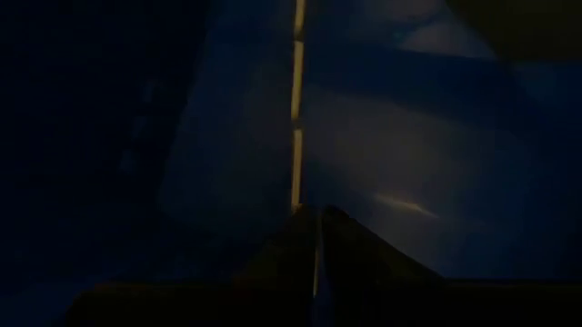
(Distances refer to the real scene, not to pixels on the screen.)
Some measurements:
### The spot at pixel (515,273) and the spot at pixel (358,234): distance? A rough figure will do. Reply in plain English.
The distance separating the spot at pixel (515,273) and the spot at pixel (358,234) is roughly 20 cm.

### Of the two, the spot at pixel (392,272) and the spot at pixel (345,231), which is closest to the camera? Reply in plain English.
Out of the spot at pixel (392,272) and the spot at pixel (345,231), closest to the camera is the spot at pixel (392,272).

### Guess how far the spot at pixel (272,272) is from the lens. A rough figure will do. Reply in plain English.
The picture puts the spot at pixel (272,272) at a depth of 6 cm.

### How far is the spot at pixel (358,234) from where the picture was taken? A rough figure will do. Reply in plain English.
The range from the camera to the spot at pixel (358,234) is 8 cm.

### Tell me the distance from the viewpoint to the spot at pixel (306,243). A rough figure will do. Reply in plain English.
The spot at pixel (306,243) lies at roughly 7 cm from the camera.

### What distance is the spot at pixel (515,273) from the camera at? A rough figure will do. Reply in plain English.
The camera depth at the spot at pixel (515,273) is 21 cm.

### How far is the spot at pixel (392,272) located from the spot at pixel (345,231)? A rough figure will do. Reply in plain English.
The spot at pixel (392,272) and the spot at pixel (345,231) are 2 cm apart.

